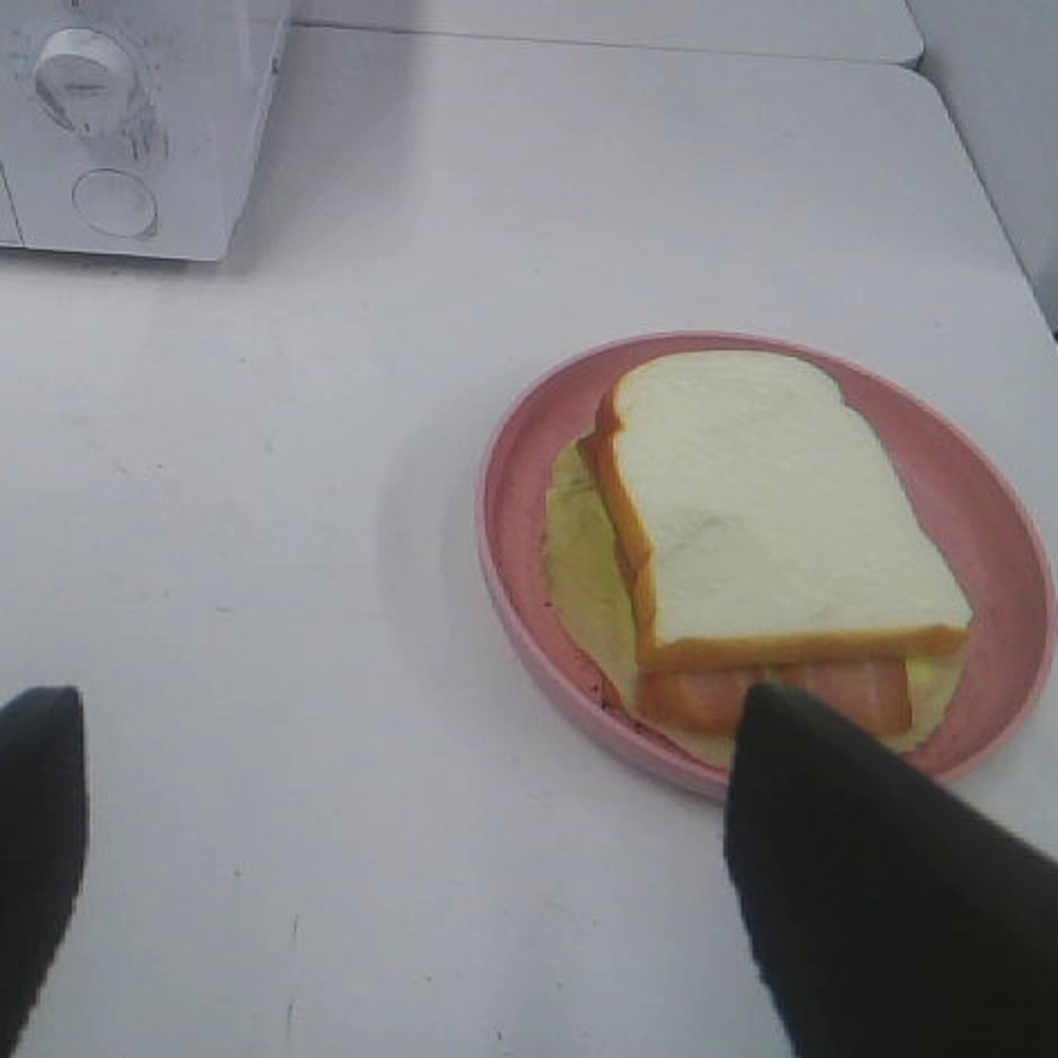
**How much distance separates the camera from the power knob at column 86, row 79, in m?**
Approximately 0.430 m

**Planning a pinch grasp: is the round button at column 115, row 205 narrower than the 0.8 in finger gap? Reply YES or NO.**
NO

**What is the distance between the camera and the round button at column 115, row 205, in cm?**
Approximately 49.5 cm

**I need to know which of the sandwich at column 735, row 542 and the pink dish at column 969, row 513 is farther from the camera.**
The pink dish

